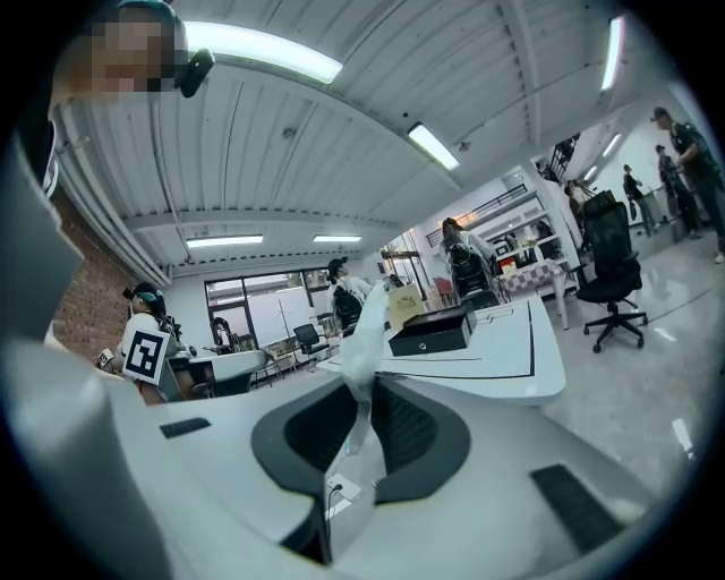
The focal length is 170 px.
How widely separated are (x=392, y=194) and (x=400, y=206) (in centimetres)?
61.2

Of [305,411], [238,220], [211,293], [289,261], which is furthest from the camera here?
[289,261]

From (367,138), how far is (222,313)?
15.452 ft

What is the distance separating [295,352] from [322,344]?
0.906 metres

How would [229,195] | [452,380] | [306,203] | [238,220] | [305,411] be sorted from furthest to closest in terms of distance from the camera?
[306,203] > [238,220] > [229,195] > [452,380] > [305,411]

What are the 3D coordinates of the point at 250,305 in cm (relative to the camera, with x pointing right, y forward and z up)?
(-286.5, 396.4, -51.5)

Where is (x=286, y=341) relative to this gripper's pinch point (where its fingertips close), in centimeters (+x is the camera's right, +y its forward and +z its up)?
(-195.8, 401.5, -141.1)

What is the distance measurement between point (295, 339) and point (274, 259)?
2218 mm

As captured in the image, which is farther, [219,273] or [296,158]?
[219,273]

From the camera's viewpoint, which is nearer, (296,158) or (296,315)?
(296,158)

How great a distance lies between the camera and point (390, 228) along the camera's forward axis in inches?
174.67

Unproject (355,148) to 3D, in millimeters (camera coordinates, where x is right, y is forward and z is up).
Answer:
(-83, 1912, 1815)

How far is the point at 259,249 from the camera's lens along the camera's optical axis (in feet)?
12.225

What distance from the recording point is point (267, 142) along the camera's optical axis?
4.645ft

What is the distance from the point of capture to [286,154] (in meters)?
1.673

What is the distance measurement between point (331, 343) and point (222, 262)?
137.20 inches

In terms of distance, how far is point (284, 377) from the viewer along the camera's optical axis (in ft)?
10.913

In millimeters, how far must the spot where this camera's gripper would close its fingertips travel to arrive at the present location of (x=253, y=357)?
176

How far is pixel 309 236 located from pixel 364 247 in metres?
1.729

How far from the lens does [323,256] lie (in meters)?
5.261

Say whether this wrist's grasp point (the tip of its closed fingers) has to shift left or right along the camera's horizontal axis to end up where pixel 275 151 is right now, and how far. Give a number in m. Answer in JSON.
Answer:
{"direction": "left", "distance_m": 0.997}

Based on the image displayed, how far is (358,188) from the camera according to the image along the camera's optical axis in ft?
9.143

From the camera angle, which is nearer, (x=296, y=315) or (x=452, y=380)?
(x=452, y=380)

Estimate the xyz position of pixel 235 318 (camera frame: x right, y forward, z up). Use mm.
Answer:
(-3189, 3696, -846)

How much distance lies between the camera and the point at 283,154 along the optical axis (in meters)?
1.660

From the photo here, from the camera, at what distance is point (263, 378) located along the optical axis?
10.674ft

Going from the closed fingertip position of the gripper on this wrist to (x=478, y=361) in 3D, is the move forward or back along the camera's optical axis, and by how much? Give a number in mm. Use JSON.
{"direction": "forward", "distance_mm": 201}
